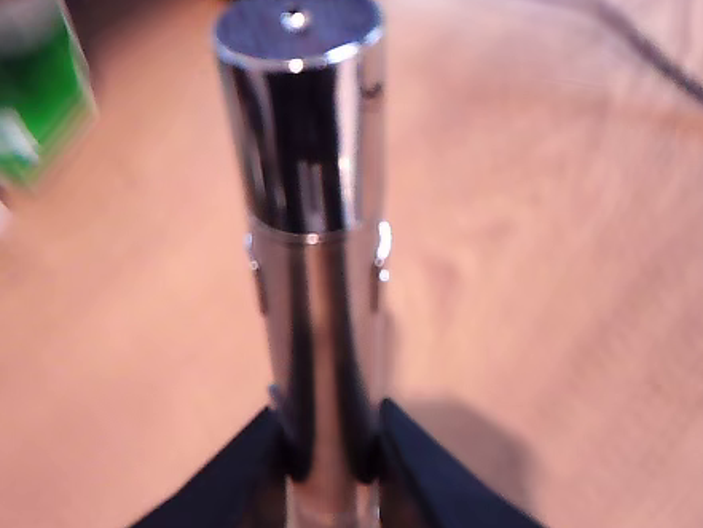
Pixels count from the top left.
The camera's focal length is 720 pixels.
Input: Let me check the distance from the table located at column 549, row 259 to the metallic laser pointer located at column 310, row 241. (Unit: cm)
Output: 19
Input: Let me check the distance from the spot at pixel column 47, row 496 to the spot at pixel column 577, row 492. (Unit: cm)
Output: 17
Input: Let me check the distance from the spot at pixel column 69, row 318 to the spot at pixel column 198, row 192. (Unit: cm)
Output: 7
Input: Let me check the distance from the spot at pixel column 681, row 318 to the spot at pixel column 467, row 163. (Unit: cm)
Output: 9
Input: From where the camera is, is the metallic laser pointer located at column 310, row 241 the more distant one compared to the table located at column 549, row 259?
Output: No.
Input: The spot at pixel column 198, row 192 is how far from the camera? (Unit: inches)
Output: 12
